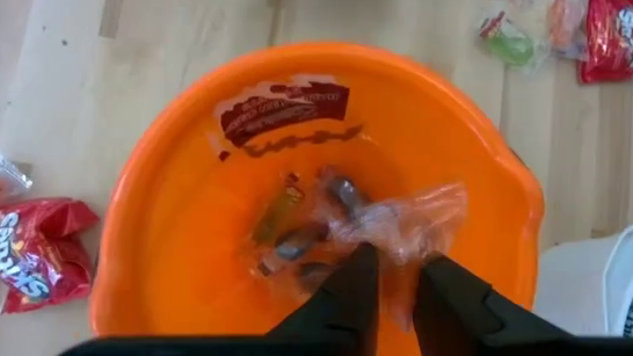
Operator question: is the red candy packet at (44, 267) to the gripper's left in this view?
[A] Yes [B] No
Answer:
[A] Yes
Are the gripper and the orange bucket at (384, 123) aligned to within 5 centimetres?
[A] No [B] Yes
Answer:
[B] Yes
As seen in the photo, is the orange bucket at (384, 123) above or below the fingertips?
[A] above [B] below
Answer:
[A] above
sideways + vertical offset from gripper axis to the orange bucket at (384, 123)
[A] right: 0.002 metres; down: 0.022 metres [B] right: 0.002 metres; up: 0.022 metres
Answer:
[B] right: 0.002 metres; up: 0.022 metres
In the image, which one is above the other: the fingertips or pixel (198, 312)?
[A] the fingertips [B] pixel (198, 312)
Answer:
[A] the fingertips
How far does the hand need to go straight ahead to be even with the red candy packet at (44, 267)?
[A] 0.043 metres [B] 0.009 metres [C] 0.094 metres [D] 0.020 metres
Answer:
[C] 0.094 metres
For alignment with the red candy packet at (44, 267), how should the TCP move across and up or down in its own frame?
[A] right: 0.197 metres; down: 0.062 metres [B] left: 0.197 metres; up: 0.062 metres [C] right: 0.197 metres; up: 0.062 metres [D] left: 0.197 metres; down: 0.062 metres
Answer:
[D] left: 0.197 metres; down: 0.062 metres
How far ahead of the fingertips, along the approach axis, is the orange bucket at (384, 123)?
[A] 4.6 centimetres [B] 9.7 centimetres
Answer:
[B] 9.7 centimetres
